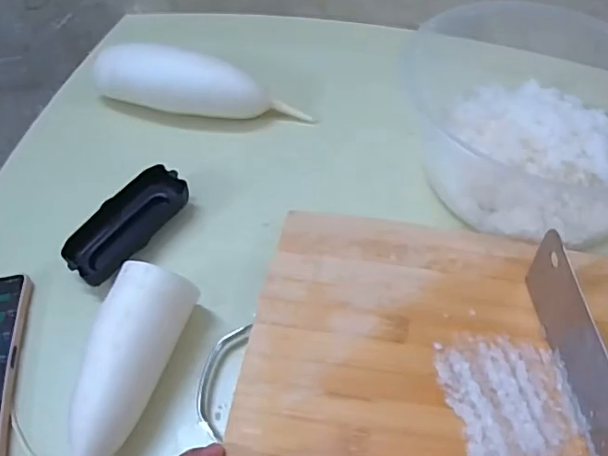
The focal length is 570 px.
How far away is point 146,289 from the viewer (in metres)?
0.355

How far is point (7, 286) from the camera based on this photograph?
433 millimetres

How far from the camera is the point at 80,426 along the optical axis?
0.327 meters

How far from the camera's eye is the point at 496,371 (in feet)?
1.087

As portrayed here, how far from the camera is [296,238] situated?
0.415 meters

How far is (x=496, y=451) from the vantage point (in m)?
0.299

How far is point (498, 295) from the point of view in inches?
14.67

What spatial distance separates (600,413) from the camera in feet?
0.909

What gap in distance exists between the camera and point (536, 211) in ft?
1.293
